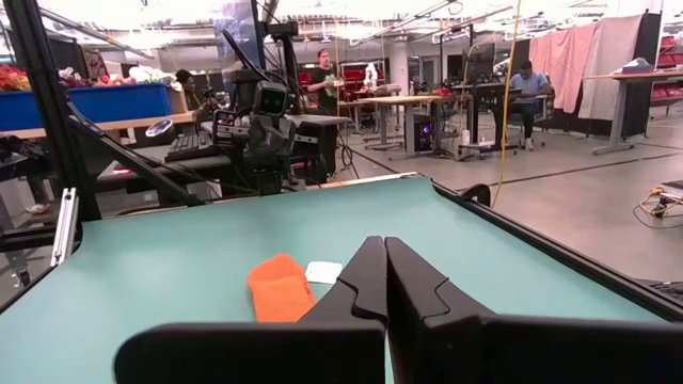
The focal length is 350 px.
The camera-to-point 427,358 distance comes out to 5.9cm.
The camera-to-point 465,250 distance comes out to 53.9cm.
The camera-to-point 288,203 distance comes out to 78.1cm.
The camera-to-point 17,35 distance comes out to 60.0cm.
